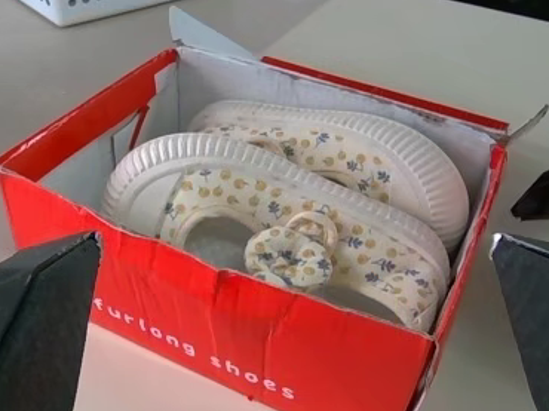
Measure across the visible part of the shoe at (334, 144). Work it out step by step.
Physical size ≈ 13.7 cm
Edge pixels: (239, 101), (468, 205)
Size in the image = √((468 − 239)² + (205 − 101)²) = 252 px
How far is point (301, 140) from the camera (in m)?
0.299
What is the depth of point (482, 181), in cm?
29.2
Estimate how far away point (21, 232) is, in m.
0.266
